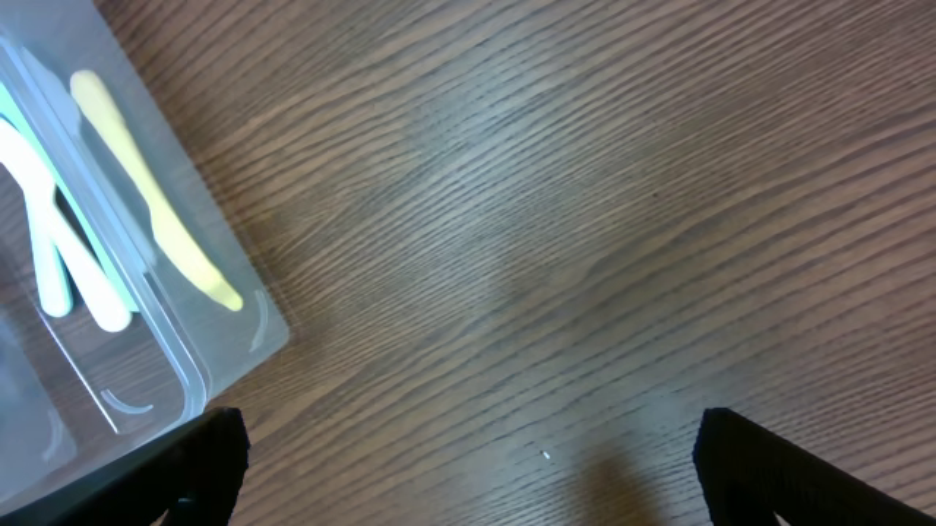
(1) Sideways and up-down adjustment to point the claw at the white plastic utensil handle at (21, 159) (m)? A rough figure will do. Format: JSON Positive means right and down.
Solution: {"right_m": -0.29, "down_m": 0.00}
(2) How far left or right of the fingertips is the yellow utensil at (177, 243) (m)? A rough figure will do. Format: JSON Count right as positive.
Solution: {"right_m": -0.18}
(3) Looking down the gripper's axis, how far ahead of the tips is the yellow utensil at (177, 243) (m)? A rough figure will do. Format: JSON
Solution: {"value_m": 0.19}
